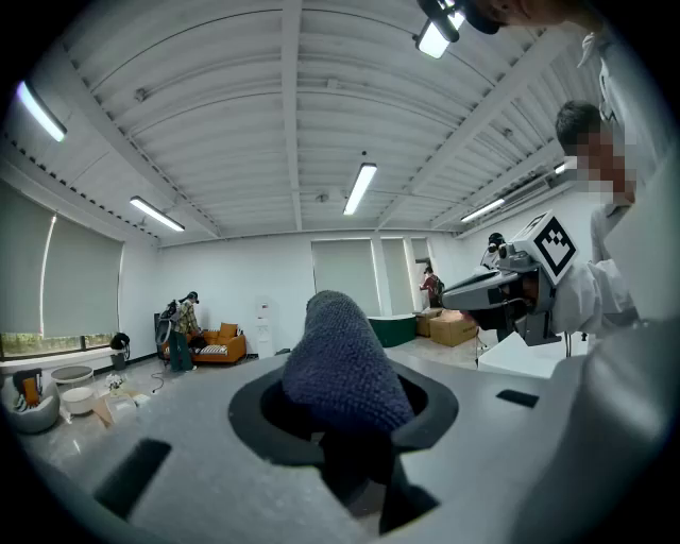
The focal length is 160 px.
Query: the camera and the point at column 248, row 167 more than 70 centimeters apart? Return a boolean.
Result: true
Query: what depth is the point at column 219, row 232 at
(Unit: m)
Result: Around 2.982 meters.
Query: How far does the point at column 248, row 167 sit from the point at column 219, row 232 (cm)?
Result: About 200.3 centimeters apart.
